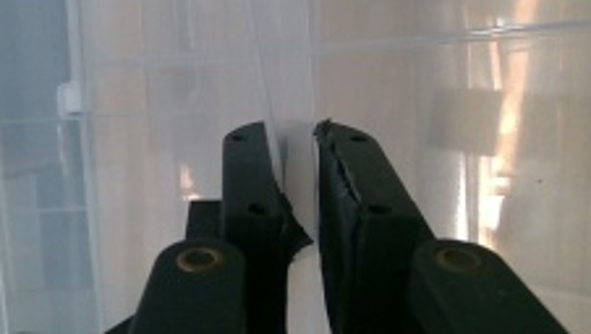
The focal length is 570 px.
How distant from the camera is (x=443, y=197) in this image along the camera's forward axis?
0.904 ft

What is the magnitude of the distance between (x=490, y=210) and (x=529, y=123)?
4.2 cm

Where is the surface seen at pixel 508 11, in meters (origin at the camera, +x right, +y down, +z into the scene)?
(0.091, -0.067, 0.251)

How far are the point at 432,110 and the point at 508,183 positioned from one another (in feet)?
0.152

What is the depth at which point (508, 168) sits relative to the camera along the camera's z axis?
10.28 inches

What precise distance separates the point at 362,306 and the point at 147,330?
3.5 cm

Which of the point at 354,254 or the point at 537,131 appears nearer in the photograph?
the point at 354,254

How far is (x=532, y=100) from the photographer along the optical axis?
0.829 feet

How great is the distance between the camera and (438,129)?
273 mm

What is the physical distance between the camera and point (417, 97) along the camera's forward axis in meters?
0.273

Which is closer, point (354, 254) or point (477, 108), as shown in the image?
point (354, 254)

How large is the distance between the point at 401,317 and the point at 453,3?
0.206m

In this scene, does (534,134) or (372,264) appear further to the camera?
(534,134)

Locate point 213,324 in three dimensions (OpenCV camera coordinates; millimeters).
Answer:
(-9, 17, 63)

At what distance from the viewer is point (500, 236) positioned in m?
0.267

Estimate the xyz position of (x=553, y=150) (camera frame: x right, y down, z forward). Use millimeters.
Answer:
(109, -8, 254)

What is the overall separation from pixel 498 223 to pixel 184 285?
0.736 feet

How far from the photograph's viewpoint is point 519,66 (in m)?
0.253

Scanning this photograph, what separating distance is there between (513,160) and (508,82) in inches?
1.36

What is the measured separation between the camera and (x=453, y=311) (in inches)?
2.63

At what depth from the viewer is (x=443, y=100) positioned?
26.9 centimetres
